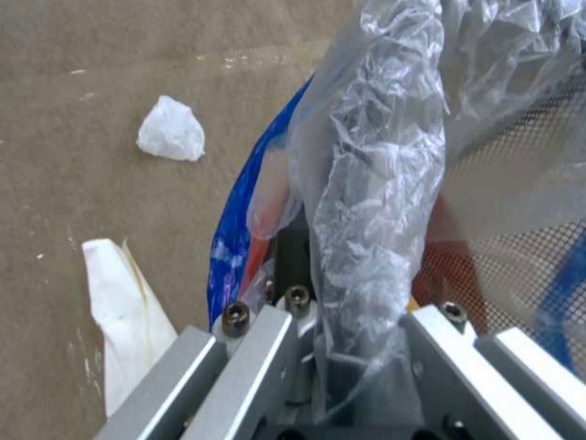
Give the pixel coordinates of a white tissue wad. (171, 129)
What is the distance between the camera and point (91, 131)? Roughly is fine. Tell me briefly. It's roughly 48 centimeters from the lens.
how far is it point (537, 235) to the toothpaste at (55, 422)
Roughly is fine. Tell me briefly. The camera can't see the toothpaste from here.
